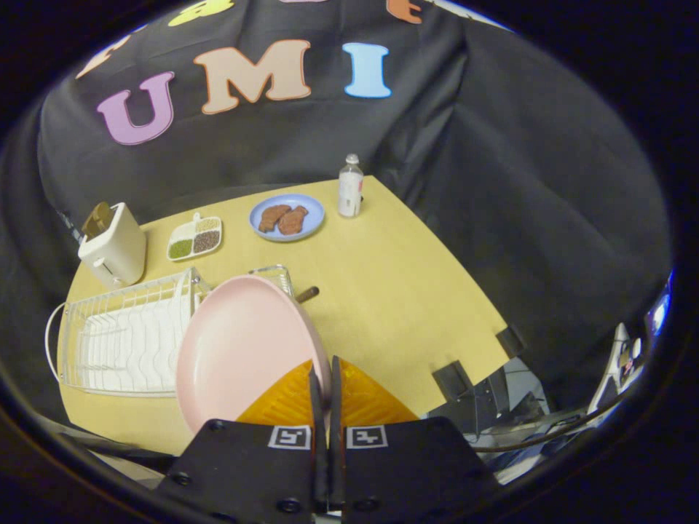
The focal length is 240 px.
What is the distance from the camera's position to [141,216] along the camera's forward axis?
711mm

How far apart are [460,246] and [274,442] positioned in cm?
110.4

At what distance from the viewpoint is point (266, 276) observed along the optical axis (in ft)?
1.683

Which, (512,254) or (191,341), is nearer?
(191,341)

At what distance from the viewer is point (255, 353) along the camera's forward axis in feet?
0.606

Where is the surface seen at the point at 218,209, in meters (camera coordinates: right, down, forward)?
(-0.419, -0.202, 0.675)

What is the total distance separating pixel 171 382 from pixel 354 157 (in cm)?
71.3

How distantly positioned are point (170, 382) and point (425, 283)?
1.953 feet

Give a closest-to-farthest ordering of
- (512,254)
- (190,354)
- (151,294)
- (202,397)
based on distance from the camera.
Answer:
(202,397), (190,354), (151,294), (512,254)

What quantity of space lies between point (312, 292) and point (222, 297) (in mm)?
273

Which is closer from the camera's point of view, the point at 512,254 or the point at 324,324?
the point at 324,324

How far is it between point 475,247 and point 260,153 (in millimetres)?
952

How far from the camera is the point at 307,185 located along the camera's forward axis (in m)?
0.779

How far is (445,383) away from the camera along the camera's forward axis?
1.150 feet

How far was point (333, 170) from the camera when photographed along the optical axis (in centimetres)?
87.7

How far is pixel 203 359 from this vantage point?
8.01 inches

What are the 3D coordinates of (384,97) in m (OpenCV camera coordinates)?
(0.147, -0.689, 0.659)

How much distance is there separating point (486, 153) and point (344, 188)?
627mm

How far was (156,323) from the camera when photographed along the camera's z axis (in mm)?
367

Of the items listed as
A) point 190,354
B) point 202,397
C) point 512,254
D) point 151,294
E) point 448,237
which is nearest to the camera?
point 202,397

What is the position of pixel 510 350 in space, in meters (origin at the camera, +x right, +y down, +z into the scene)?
(0.368, 0.219, 0.410)

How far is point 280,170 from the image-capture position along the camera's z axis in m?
0.814

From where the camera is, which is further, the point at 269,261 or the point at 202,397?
the point at 269,261
